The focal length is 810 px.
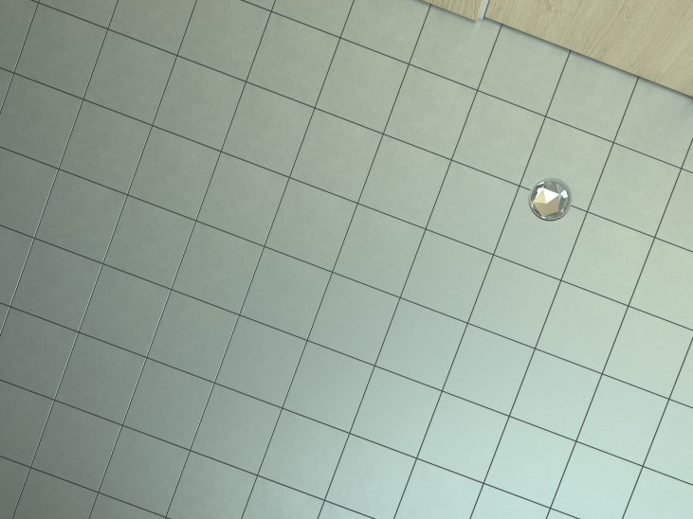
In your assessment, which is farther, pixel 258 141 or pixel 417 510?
pixel 258 141

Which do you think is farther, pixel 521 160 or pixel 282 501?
pixel 521 160

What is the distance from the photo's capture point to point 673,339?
3.64 m

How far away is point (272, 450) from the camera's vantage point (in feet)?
11.6

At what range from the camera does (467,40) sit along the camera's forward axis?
12.9 feet

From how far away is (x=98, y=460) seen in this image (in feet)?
11.5

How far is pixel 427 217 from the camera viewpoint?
148 inches

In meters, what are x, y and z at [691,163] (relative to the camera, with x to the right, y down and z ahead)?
(1.53, -0.41, 3.80)

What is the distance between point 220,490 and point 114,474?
482 millimetres

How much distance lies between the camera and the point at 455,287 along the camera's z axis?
3.68 metres

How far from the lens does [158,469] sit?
3511 mm

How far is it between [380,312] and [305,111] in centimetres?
94

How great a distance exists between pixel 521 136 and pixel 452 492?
5.27 feet

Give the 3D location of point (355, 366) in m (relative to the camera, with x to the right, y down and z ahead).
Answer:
(0.04, 0.47, 3.61)

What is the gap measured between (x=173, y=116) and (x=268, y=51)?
1.67 feet

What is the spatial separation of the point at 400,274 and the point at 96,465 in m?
1.61

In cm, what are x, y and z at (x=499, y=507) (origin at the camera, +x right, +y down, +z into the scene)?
(69, 109, 347)

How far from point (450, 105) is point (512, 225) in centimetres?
59

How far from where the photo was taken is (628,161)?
381 cm

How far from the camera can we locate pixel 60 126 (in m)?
3.84
